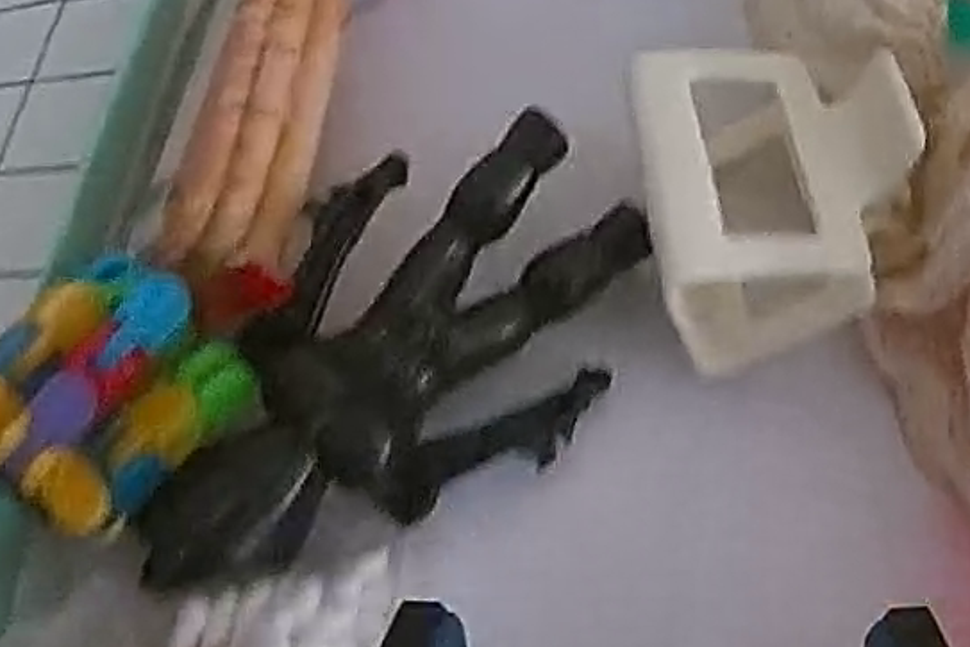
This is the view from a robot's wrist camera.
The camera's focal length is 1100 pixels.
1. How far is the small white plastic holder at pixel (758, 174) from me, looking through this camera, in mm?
I'd estimate 177 mm.
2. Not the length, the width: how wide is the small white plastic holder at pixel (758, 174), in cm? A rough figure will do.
Roughly 4 cm.
